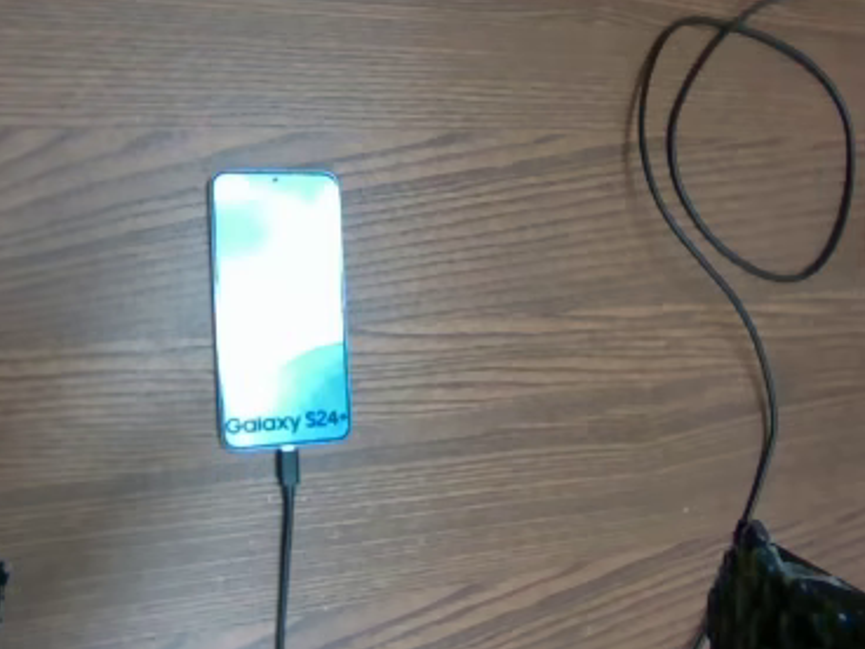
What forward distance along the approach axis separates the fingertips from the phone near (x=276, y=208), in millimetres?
355
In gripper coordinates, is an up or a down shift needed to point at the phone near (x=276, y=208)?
down
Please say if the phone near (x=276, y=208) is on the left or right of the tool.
left
